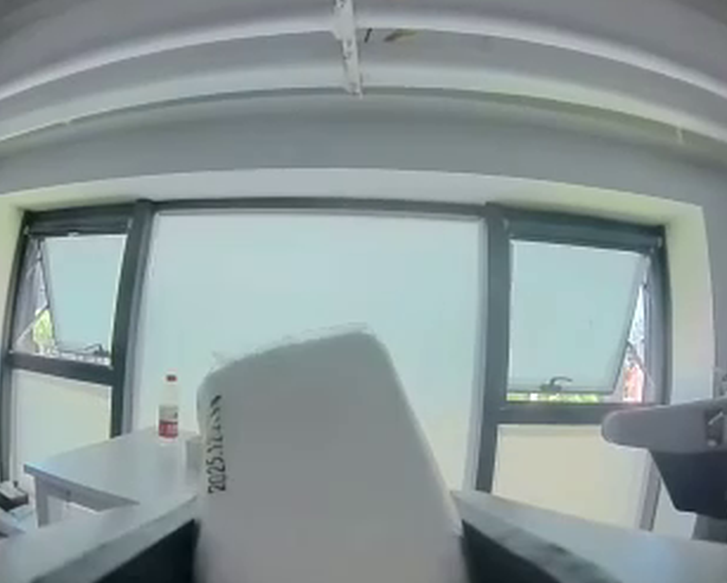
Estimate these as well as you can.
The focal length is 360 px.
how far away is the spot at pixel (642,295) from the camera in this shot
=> It's about 160.4 centimeters away.
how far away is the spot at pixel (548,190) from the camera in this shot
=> It's about 134.4 centimeters away.
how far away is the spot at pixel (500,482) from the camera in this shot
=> It's about 139.6 centimeters away.
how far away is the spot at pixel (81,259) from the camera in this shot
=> It's about 166.6 centimeters away.
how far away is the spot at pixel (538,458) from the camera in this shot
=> It's about 141.3 centimeters away.
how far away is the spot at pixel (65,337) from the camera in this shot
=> It's about 164.2 centimeters away.
